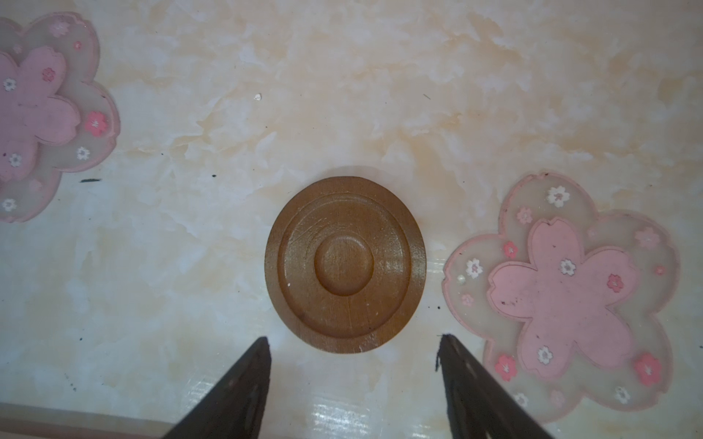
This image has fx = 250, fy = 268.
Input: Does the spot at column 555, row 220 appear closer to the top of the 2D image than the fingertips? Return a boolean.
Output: True
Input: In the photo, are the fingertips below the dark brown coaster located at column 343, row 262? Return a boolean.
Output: True
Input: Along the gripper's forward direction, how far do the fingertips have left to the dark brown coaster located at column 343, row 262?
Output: 7.3 cm
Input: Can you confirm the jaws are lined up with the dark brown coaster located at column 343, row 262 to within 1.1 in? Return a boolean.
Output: True
